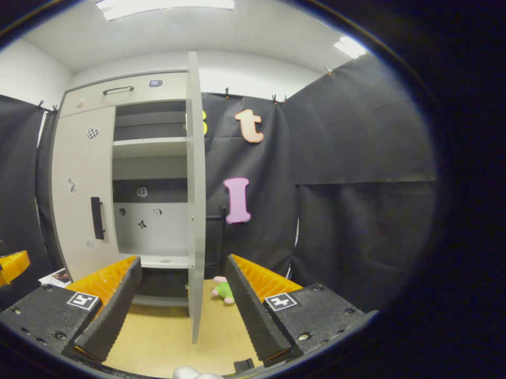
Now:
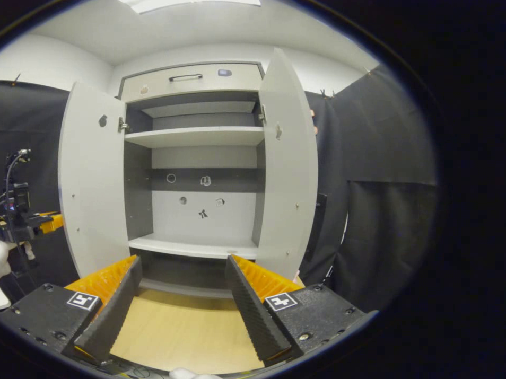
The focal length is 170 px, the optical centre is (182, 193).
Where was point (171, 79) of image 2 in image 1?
[104, 92]
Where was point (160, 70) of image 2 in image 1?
[99, 83]
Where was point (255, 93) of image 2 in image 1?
[184, 102]
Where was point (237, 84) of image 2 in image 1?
[168, 93]
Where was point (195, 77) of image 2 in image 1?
[127, 89]
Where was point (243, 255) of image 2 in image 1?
[180, 264]
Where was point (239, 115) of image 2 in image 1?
[171, 125]
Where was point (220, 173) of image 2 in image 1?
[157, 184]
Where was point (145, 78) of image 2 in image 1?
[83, 91]
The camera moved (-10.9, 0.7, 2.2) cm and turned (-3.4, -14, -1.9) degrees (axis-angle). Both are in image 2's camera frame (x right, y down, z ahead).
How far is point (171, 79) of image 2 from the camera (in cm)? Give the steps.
Same point in image 1: (104, 92)
Lens distortion: too large to triangulate
Depth ≈ 47.7 cm
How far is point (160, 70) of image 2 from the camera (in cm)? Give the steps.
Same point in image 1: (99, 83)
Lens distortion: too large to triangulate
Depth ≈ 49.2 cm
